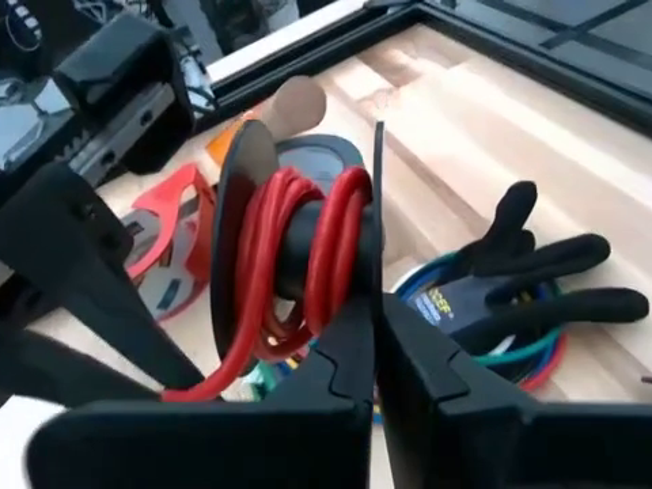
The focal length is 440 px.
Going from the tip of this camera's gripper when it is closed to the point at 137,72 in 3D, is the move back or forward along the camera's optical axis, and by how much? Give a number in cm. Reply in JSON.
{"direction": "forward", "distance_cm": 4.4}

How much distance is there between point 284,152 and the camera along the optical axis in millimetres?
339

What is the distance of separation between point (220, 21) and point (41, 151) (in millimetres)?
2538

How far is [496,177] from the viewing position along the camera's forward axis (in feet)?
1.17

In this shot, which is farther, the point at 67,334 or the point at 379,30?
the point at 379,30

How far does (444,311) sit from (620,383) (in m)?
0.10

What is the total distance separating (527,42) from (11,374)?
0.49 meters

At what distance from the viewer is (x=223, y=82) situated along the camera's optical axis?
1.914 feet

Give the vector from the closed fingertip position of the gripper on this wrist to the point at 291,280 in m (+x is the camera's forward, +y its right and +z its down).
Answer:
(0.005, -0.020, -0.009)

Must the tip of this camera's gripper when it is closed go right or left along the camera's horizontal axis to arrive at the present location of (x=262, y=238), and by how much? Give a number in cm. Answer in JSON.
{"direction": "left", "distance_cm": 2.7}

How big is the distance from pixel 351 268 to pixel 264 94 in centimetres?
48.9

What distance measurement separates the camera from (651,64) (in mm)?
1530

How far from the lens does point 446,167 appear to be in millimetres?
381

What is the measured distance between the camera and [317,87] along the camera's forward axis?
0.24 metres

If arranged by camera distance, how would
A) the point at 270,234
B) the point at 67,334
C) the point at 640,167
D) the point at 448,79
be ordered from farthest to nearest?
the point at 448,79
the point at 67,334
the point at 640,167
the point at 270,234

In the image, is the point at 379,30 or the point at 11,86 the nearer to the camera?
the point at 379,30

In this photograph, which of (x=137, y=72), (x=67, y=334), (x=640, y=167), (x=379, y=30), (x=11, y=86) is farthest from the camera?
(x=11, y=86)

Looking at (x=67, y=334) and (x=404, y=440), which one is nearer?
(x=404, y=440)

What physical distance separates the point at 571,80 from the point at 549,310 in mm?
244

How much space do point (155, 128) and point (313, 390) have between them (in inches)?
5.96

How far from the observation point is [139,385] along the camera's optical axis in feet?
0.40

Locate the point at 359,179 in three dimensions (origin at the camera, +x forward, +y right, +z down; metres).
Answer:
(0.117, 0.009, -0.017)

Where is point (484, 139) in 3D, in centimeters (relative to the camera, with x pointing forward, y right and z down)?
(38.9, 14.0, -9.3)

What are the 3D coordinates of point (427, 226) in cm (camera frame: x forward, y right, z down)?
(34.6, 7.9, -1.4)

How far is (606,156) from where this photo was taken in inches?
13.18

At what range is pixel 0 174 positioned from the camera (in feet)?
0.43

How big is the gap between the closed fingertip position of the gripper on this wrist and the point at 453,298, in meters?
0.17
